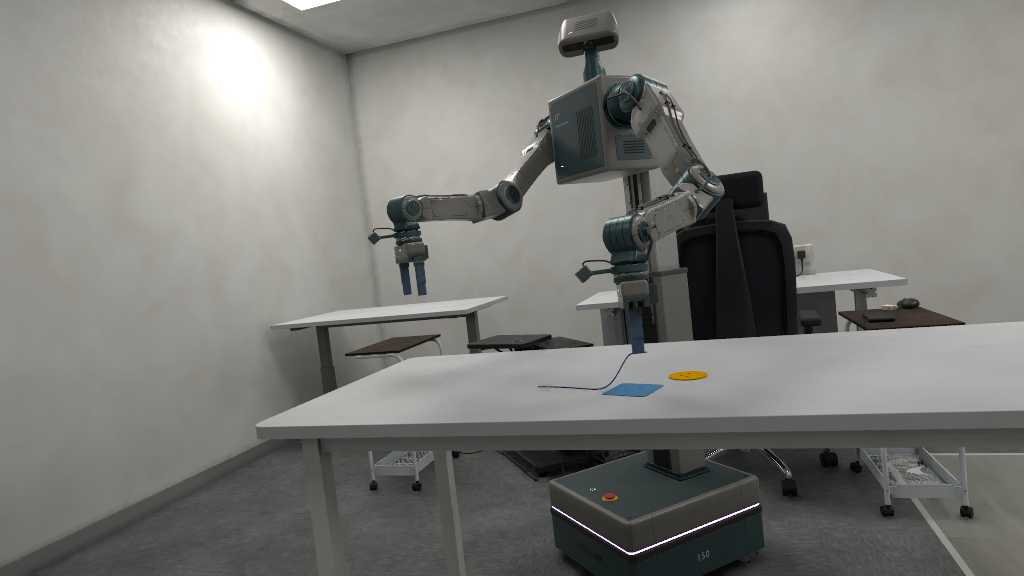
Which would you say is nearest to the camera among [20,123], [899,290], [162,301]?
[20,123]

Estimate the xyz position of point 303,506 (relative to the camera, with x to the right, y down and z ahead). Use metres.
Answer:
(-0.934, 0.979, 2.831)

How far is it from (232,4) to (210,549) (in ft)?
10.046

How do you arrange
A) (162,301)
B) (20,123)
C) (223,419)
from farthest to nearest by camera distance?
(223,419) > (162,301) > (20,123)

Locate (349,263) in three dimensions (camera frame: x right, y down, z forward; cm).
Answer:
(-121.9, -18.4, 474.2)

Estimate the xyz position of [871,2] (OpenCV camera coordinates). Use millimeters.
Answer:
(2179, -1731, 3831)

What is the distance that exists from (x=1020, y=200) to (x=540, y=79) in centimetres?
304.1

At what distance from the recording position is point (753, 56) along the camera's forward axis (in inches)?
159.74

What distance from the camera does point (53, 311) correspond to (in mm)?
2616

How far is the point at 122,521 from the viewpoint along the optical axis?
281.2cm

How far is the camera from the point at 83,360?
271.9cm

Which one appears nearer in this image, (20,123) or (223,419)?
(20,123)

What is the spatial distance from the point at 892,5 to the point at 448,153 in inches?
118.35

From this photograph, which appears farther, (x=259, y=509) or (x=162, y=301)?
(x=162, y=301)

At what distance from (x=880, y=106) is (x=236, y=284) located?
399.1 centimetres

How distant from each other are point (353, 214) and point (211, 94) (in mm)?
1474

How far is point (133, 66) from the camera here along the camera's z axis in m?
3.089

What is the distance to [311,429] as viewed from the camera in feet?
3.900

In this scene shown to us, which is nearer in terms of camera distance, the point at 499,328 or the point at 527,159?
the point at 527,159

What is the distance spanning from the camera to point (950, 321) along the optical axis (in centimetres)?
205.7

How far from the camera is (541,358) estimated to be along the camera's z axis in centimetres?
163.0

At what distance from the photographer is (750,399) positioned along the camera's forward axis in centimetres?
103.4

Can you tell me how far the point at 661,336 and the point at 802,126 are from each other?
2.719 meters
